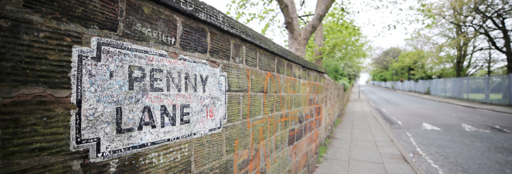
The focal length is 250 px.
Taking the spot at 2,32 as the reference, the spot at 127,141 is farther away by 31.4 centimeters.
Relative to the camera, the sign border at 79,104 sits at a depth of 114.6 centimeters.
The distance from the camera to the spot at 159,31 is 145.0 centimeters.
The depth of the spot at 41,25 is 106.7 centimeters.
